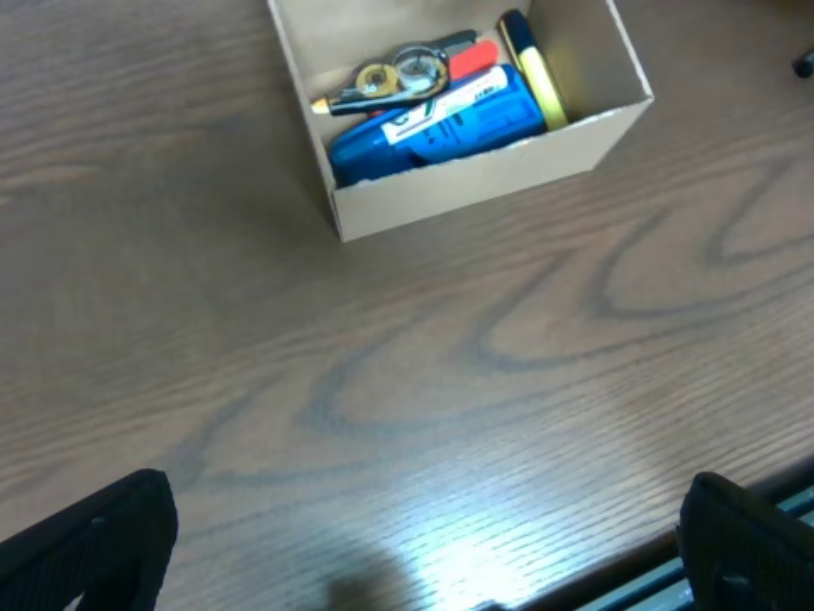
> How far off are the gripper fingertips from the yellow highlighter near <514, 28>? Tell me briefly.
The Euclidean distance from the gripper fingertips to the yellow highlighter near <514, 28> is 39.3 cm.
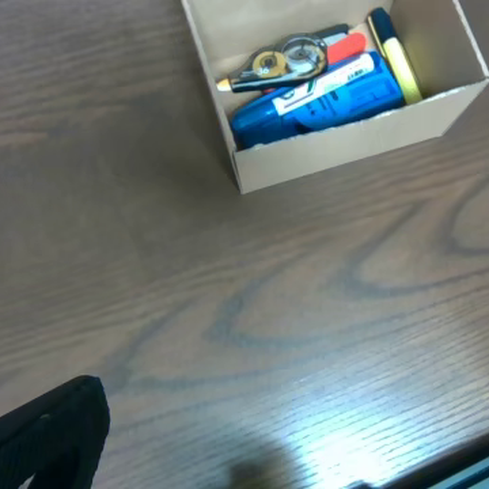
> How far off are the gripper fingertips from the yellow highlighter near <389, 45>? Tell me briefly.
The Euclidean distance from the gripper fingertips to the yellow highlighter near <389, 45> is 37.2 cm.
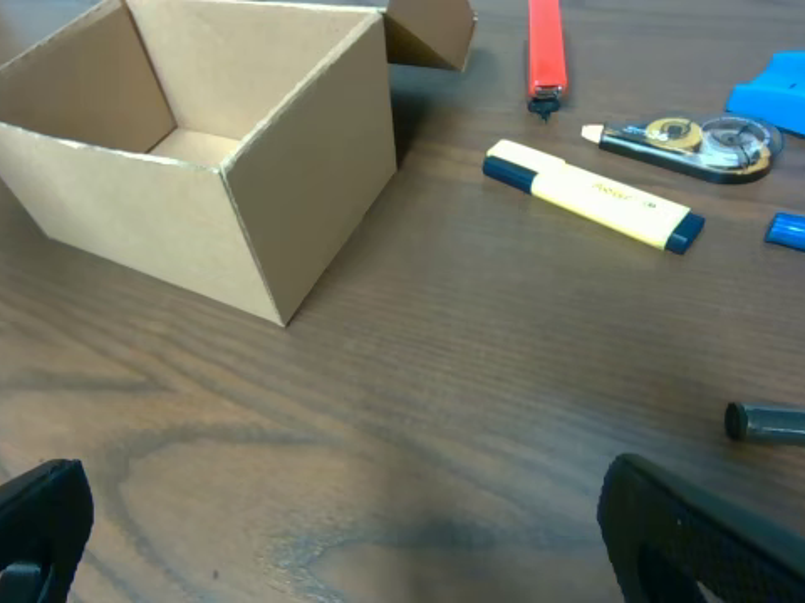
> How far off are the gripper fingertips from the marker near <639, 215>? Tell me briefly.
The Euclidean distance from the gripper fingertips to the marker near <639, 215> is 24.2 cm.
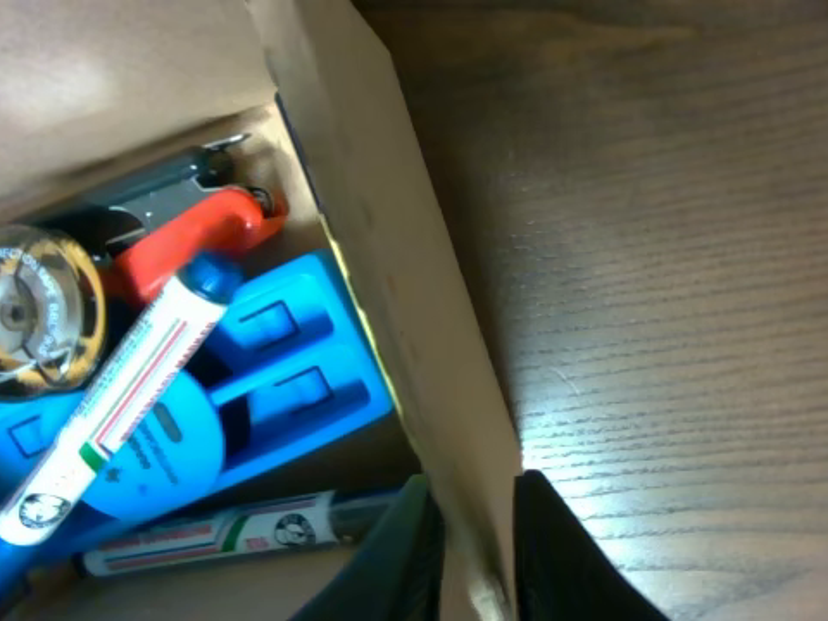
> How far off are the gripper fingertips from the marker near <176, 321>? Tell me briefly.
The Euclidean distance from the gripper fingertips to the marker near <176, 321> is 8.7 cm.
